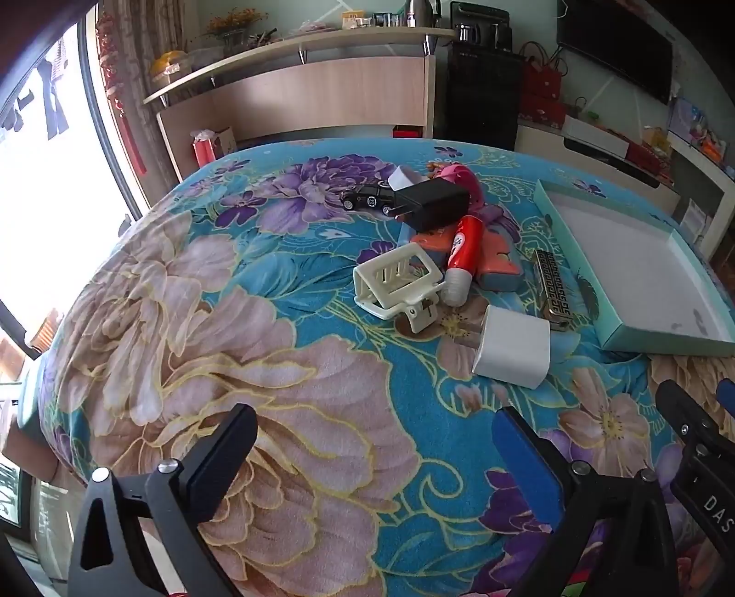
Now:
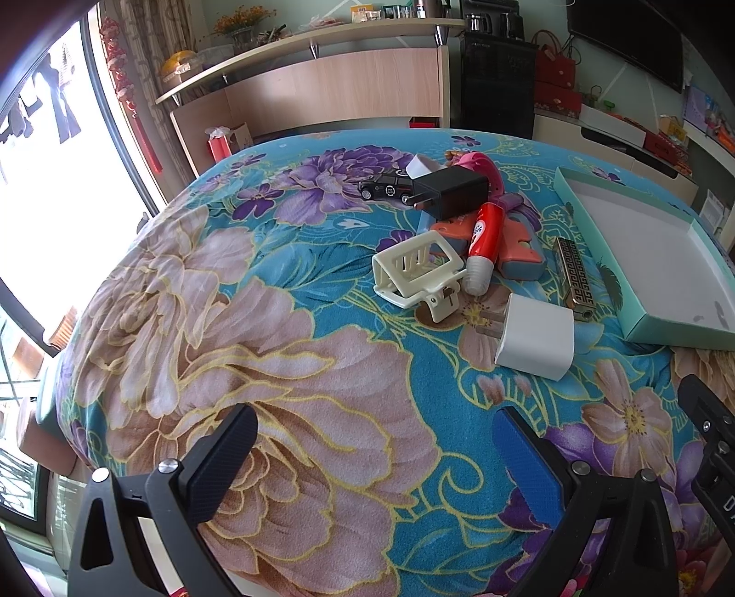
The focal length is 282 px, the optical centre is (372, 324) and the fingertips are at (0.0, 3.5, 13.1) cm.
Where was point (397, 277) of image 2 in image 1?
[378, 288]
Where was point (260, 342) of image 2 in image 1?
[243, 351]
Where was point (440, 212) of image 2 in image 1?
[421, 224]
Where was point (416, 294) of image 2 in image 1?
[396, 305]
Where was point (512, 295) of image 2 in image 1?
[490, 306]
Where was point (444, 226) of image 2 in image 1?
[425, 238]
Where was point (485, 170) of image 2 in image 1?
[466, 182]
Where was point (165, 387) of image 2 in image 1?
[148, 395]
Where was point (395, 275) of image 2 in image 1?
[375, 286]
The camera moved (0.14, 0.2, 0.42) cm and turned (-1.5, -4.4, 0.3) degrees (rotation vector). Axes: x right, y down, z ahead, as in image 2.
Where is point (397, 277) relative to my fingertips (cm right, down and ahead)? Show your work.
In image 1: (378, 288)
Lens distortion: small
Corrected for the turn = (378, 288) rotated by (1.5, 4.4, -0.3) degrees = (400, 280)
Disparity in x = 400 − 397 = 3 px, too small to triangulate
Estimated depth ≈ 16.1 cm
Right of the camera = (x − centre x) × depth ÷ focal length = (397 − 372) × 16.1 ÷ 282 = 1.4 cm
Down from the camera = (y − centre y) × depth ÷ focal length = (277 − 324) × 16.1 ÷ 282 = -2.7 cm
From the fingertips = (right, down, depth) − fingertips = (1.4, -2.7, 16.1) − (0.0, 3.5, 13.1) = (1.4, -6.2, 3.0) cm
Between the fingers? no
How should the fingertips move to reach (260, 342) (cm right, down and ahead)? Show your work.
In image 1: (243, 351)
Lens distortion: small
Corrected for the turn = (243, 351) rotated by (1.5, 4.4, -0.3) degrees = (269, 343)
Disparity in x = 269 − 260 = 9 px, too small to triangulate
Estimated depth ≈ 17.7 cm
Right of the camera ≈ -7.5 cm
Down from the camera ≈ 1.2 cm
From the fingertips = (right, down, depth) − fingertips = (-7.5, 1.2, 17.7) − (0.0, 3.5, 13.1) = (-7.5, -2.3, 4.6) cm
Between the fingers? no
